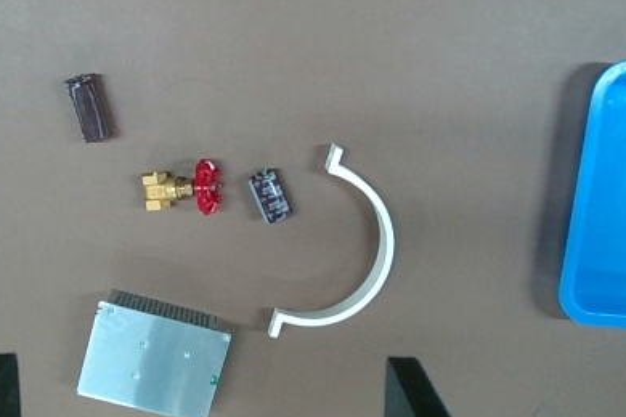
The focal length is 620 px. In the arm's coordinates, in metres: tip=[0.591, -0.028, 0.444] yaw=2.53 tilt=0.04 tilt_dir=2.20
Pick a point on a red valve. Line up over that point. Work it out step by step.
Red valve: at (206, 177)
Spot straight below the gripper: (212, 178)
Error right in the image ~ -0.005 m
Error up in the image ~ 0.002 m
Image right, in the arm's axes = (cos(yaw), sin(yaw)) = (cos(2.53), sin(2.53)) = (-0.819, 0.574)
Image up, in the arm's axes = (-sin(yaw), cos(yaw)) = (-0.574, -0.819)
Move = error right * image right + error up * image up = -0.005 * (-0.819, 0.574) + 0.002 * (-0.574, -0.819) = (0.003, -0.005) m
New position = tip + move = (0.591, -0.028) + (0.003, -0.005) = (0.594, -0.033) m
Distance to move = sqrt(0.003**2 + (-0.005)**2) = 0.006 m
Lined up to begin with (within 0.02 m)? 0.006 < 0.02, so yes
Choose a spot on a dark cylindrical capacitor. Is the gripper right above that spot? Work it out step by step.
Dark cylindrical capacitor: at (84, 89)
Spot straight below the gripper: (212, 178)
Error right in the image ~ -0.116 m
Error up in the image ~ 0.085 m
Image right, in the arm's axes = (cos(yaw), sin(yaw)) = (cos(2.53), sin(2.53)) = (-0.819, 0.574)
Image up, in the arm's axes = (-sin(yaw), cos(yaw)) = (-0.574, -0.819)
Move = error right * image right + error up * image up = -0.116 * (-0.819, 0.574) + 0.085 * (-0.574, -0.819) = (0.046, -0.136) m
New position = tip + move = (0.591, -0.028) + (0.046, -0.136) = (0.637, -0.164) m
Distance to move = sqrt(0.046**2 + (-0.136)**2) = 0.144 m
Lined up (within 0.02 m)? 0.144 >= 0.02, so no
